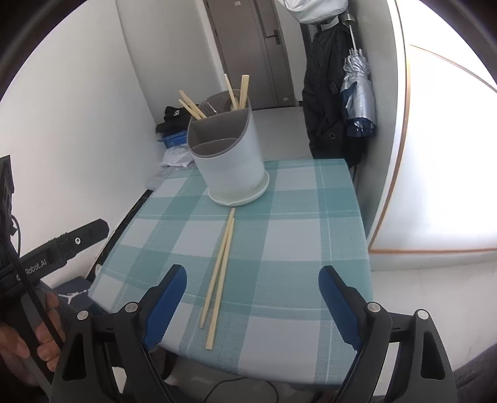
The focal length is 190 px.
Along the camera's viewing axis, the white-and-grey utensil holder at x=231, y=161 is 26 centimeters out.
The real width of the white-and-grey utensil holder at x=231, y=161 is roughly 10 centimeters.
